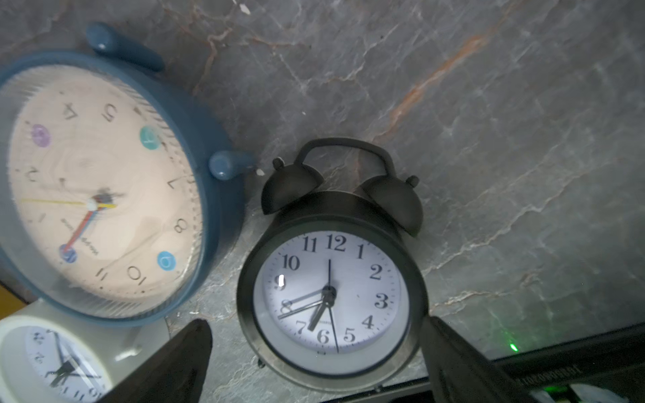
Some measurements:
Does the white alarm clock at (66, 358) fall inside the left half of the frame?
1: yes
2: no
Answer: 1: yes
After a quarter turn to the right, which edge would the white alarm clock at (66, 358) be closer to, the bottom or top?
1: top
2: bottom
Answer: 1: top
